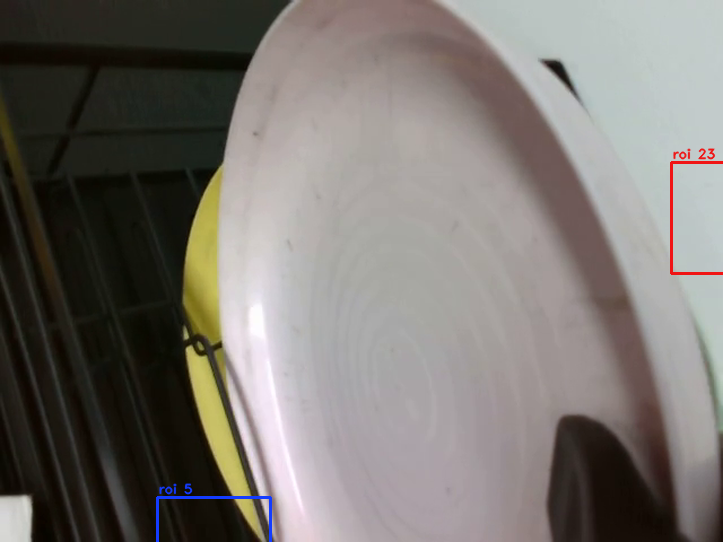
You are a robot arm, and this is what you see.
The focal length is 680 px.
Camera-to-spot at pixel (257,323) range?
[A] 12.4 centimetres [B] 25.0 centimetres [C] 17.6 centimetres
[B]

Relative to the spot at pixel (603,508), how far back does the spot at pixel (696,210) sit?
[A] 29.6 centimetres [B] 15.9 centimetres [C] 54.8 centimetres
[A]

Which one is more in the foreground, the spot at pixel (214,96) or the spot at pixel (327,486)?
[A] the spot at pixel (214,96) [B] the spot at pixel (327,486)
[B]

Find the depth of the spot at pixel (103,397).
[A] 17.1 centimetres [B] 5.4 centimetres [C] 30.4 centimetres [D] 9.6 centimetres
[C]

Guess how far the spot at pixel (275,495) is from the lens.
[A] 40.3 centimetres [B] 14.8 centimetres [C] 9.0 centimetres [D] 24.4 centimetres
[D]

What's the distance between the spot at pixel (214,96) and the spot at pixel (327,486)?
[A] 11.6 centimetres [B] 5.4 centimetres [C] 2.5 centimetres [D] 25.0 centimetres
[D]

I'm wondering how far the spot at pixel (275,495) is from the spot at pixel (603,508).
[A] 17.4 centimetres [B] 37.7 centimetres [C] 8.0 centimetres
[A]

